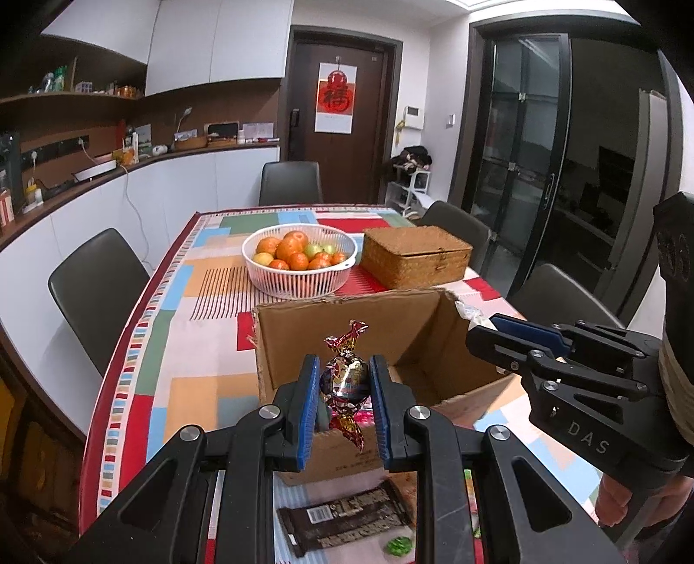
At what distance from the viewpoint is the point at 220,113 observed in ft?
4.92

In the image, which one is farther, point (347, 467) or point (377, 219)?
point (377, 219)

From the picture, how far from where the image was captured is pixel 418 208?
2.01 metres

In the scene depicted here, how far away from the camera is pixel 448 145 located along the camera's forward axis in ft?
5.58

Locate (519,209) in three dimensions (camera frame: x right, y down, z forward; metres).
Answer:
(1.083, -0.528, 1.320)

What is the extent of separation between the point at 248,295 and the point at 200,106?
1884 millimetres

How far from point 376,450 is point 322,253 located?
42.2cm

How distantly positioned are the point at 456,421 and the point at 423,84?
257.4 cm

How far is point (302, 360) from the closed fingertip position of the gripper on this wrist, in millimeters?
197

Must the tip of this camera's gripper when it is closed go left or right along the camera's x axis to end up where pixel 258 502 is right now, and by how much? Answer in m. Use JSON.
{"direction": "left", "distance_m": 0.019}

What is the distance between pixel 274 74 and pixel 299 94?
538mm

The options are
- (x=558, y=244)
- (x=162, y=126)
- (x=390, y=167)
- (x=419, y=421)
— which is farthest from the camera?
(x=558, y=244)

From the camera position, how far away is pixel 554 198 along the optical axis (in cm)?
104.0

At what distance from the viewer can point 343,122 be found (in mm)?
1976

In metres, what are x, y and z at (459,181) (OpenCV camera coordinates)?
(0.851, -0.837, 1.702)

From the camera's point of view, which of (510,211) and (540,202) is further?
(510,211)

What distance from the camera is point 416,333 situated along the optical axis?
13.69 inches

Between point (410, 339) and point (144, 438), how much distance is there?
391 millimetres

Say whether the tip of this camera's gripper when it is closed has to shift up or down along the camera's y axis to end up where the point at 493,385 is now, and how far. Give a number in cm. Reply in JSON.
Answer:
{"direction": "down", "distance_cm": 4.4}

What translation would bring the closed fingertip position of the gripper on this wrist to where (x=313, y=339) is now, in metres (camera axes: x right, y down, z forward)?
(-0.034, 0.016, 0.168)

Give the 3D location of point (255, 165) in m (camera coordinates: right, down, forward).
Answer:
(-0.606, -0.885, 1.606)

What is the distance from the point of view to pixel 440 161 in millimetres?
1845

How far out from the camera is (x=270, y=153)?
5.219ft

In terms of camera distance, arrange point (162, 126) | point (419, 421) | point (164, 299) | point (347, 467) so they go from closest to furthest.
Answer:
point (419, 421), point (347, 467), point (164, 299), point (162, 126)

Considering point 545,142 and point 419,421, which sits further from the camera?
point 545,142

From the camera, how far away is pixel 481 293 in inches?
23.86

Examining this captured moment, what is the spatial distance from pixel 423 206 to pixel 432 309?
182.8 cm
